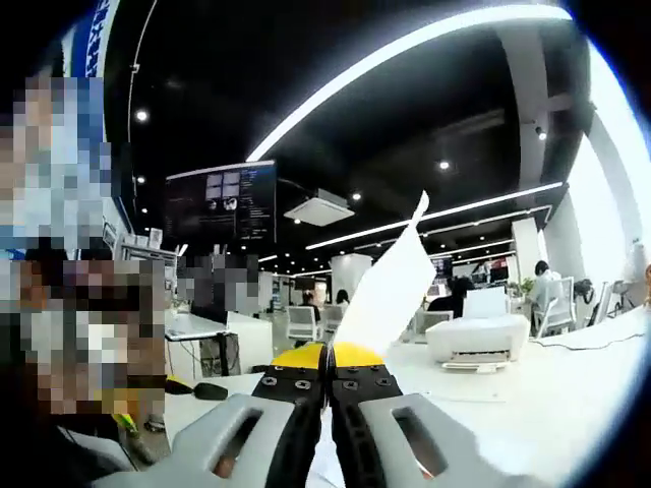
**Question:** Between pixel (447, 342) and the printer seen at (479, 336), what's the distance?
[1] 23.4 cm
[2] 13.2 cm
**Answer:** 2

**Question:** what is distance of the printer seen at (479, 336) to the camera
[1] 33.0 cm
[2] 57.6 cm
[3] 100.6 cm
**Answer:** 2

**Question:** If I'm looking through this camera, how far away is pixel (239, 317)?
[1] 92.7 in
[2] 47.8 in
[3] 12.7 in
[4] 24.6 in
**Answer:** 1

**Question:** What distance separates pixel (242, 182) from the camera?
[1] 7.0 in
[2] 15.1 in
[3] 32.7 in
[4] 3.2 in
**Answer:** 3

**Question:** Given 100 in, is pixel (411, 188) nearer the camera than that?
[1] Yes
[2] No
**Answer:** 2

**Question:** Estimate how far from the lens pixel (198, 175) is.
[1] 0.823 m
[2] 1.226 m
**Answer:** 1

